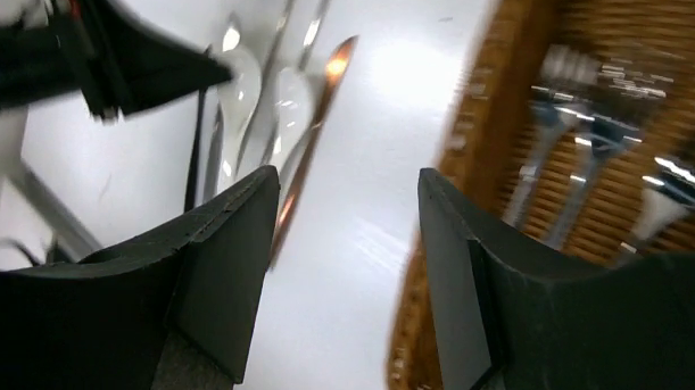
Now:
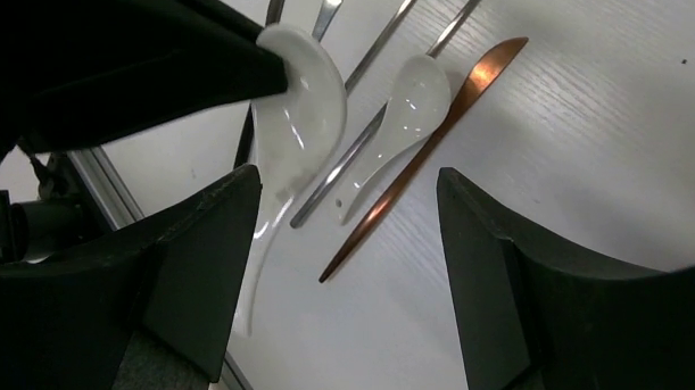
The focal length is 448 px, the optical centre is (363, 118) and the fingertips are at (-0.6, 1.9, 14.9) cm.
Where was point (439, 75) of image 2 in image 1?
[304, 80]
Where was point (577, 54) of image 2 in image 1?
[391, 36]
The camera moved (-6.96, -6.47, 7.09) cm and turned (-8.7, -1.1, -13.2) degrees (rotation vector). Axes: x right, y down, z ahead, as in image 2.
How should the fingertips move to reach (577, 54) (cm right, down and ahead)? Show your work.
In image 1: (391, 36)
Lens distortion: small
Without the rotation = (391, 36) rotated by (8.7, 1.1, 13.2) degrees = (428, -26)
Disparity in x = 428 - 577 = -149 px
Pixels from centre = 428 - 363 = 65 px
Depth = (focal length * move right - pixels from centre * move ahead) / disparity = (448 * (-6.96) - 65 * 7.09) / (-149) = (-3118.08 - 460.85) / (-149) = -3578.93 / (-149) = 24.0 cm
Right of the camera = (x - centre x) * depth / focal length = (577 - 363) * 24.0 / 448 = 11.5 cm
Down from the camera = (y - centre y) * depth / focal length = (54 - 118) * 24.0 / 448 = -3.4 cm
From the fingertips = (right, down, depth) - fingertips = (11.5, -3.4, 24.0) - (-0.6, 1.9, 14.9) = (12.1, -5.3, 9.1) cm
Between the fingers? no
